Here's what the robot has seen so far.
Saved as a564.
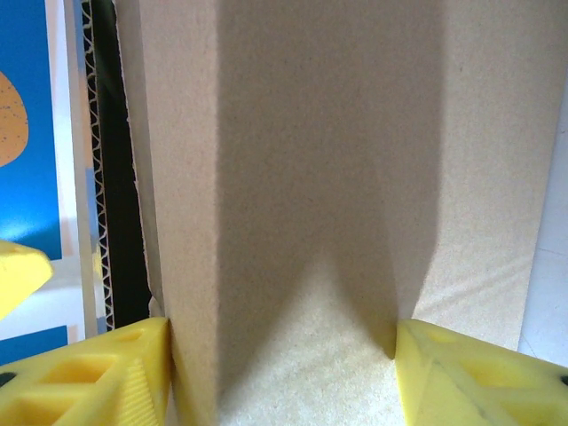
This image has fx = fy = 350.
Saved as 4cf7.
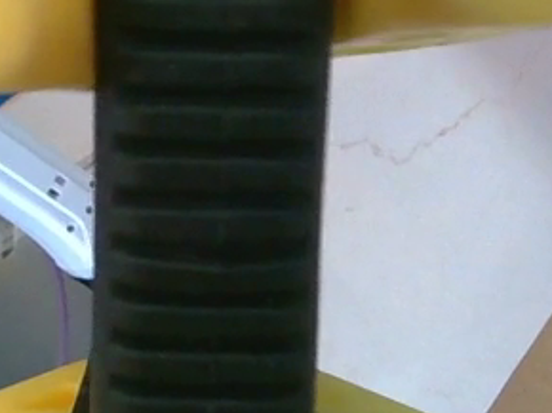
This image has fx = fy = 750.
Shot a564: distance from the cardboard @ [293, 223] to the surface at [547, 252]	13.7 cm
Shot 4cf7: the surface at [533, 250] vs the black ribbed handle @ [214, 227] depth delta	47.4 cm
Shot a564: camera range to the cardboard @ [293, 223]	7.0 cm
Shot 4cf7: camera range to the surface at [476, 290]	53.1 cm
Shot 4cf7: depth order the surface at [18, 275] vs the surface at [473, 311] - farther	the surface at [18, 275]
